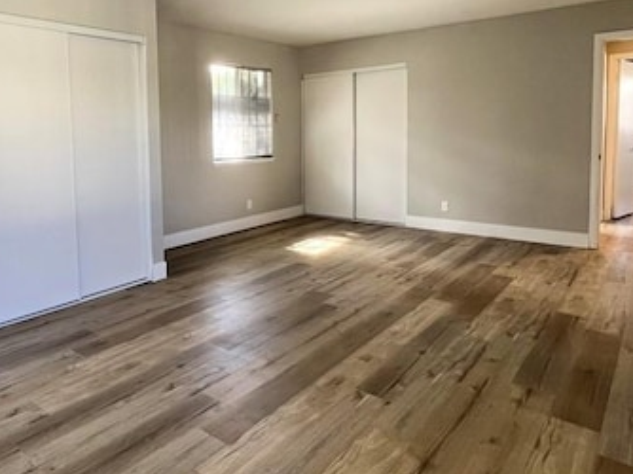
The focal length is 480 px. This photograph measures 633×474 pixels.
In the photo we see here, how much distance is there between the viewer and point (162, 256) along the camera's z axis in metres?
4.34

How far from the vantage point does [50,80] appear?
10.2 ft

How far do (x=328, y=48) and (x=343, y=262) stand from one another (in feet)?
11.3

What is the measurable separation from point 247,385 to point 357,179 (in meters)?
4.82

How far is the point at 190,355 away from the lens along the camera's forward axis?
2913 millimetres

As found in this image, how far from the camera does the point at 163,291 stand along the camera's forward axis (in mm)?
4002

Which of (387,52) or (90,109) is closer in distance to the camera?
(90,109)

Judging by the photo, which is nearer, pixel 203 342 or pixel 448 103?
pixel 203 342

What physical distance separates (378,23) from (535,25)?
63.7 inches

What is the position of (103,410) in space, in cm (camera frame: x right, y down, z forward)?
(-105, 83, 232)

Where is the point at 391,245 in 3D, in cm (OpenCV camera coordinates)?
(74, 4, 577)

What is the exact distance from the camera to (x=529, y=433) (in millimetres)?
2491

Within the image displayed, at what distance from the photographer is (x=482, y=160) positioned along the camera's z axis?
20.2ft

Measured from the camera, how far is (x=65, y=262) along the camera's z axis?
348cm

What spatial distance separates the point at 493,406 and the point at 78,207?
9.64ft

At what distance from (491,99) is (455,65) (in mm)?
581

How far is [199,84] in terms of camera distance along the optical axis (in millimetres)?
5523

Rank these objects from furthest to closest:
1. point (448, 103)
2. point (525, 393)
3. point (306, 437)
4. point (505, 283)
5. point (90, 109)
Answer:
point (448, 103)
point (505, 283)
point (90, 109)
point (525, 393)
point (306, 437)

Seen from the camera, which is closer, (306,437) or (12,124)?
(306,437)

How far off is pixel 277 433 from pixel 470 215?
469 centimetres

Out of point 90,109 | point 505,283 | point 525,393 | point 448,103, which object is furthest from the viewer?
point 448,103

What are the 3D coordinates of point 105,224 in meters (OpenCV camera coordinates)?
(-1.76, -0.10, 3.76)

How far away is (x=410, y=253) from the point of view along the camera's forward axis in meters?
5.46
